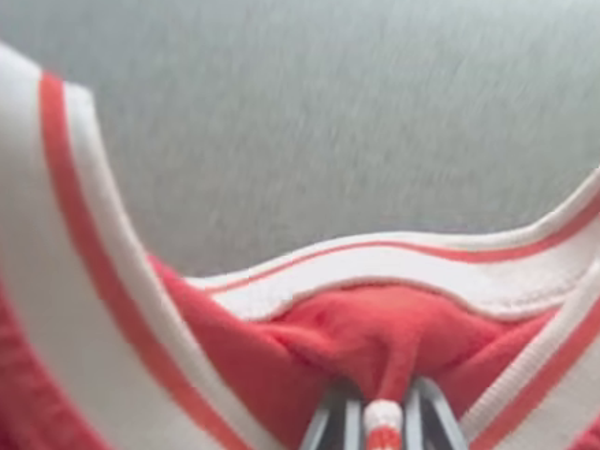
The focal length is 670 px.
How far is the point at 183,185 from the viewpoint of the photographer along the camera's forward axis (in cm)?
17.0

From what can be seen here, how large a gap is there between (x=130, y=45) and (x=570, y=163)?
12.6cm

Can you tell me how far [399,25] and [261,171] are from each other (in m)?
0.07

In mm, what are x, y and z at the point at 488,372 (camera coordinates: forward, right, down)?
(104, 30, 24)

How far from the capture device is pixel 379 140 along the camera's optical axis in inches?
6.99

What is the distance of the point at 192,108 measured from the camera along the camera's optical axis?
0.19 metres

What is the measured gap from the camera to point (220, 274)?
152 mm

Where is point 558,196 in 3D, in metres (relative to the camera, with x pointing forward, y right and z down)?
(0.163, 0.064, -0.007)

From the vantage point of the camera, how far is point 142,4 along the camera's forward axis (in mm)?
218

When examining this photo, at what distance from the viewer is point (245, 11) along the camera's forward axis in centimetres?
21.5

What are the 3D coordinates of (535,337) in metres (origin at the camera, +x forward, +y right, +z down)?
(0.103, 0.038, 0.018)

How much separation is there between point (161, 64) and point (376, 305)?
116mm

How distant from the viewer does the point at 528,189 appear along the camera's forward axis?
0.16 meters

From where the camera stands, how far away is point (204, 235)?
16.0 cm

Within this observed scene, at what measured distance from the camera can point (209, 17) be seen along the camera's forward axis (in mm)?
213

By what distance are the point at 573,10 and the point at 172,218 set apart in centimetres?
14.1

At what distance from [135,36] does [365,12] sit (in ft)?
0.22
